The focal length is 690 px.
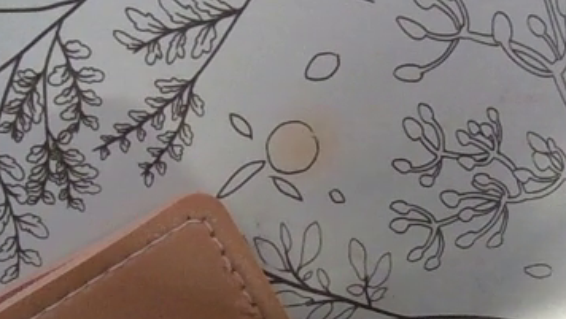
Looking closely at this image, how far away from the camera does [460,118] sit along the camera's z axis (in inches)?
4.80

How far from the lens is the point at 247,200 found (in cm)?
11.1

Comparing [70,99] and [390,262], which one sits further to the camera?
[390,262]

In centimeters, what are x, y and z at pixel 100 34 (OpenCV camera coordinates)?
(-2.6, -1.8, 10.0)

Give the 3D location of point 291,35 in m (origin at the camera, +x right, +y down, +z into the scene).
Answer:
(0.001, -0.019, 0.110)

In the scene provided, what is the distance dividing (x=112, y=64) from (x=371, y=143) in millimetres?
44

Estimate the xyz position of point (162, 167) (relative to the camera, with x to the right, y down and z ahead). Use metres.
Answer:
(-0.018, 0.001, 0.106)

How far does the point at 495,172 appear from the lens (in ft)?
0.415

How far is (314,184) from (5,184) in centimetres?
4.7

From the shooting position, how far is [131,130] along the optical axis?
0.341 ft

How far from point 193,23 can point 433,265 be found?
2.39 inches

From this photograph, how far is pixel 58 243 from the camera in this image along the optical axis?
0.103m

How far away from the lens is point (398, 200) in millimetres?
121

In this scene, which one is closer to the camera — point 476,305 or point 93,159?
point 93,159

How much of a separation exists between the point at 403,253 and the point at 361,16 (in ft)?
0.138

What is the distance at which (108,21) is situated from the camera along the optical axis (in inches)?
3.95

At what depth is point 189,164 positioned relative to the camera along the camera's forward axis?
10.8cm

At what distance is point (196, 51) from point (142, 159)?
0.059 ft

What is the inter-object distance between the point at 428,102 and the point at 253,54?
3.2 cm

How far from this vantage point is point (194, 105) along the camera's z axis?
0.349ft
